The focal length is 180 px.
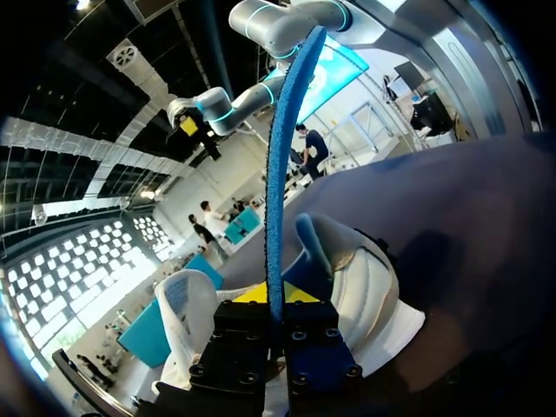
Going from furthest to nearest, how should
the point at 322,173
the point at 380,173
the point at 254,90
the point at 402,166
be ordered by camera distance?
the point at 322,173 > the point at 254,90 > the point at 380,173 > the point at 402,166

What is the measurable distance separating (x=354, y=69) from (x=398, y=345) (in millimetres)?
2039

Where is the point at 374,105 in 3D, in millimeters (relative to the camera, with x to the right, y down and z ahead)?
(1685, -1843, 2434)

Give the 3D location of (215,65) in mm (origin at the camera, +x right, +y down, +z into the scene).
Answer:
(-1765, -4272, 3841)

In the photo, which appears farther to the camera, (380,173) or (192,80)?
(192,80)

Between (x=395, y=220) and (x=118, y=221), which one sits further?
(x=118, y=221)

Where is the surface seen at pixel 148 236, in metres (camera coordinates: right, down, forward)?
(-5.315, 0.990, 6.212)

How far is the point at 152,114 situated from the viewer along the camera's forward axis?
12.508ft

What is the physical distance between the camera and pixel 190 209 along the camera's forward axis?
645.0cm

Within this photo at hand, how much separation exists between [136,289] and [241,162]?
237.51 inches

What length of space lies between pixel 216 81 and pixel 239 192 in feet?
12.88

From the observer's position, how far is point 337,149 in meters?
3.97

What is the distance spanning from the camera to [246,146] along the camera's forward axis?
244.98 inches

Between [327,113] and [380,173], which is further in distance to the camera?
[327,113]

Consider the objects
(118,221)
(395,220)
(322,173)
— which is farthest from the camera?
(118,221)

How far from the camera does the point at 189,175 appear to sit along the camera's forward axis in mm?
6400

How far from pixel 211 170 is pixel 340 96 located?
5123 millimetres

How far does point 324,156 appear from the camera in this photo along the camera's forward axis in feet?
10.53

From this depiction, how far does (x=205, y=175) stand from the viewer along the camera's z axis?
6373 mm

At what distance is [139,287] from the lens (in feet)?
15.69

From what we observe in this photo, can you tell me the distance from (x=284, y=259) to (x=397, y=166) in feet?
1.10

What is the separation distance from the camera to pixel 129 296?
427.3 centimetres

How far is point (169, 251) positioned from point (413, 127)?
8290mm
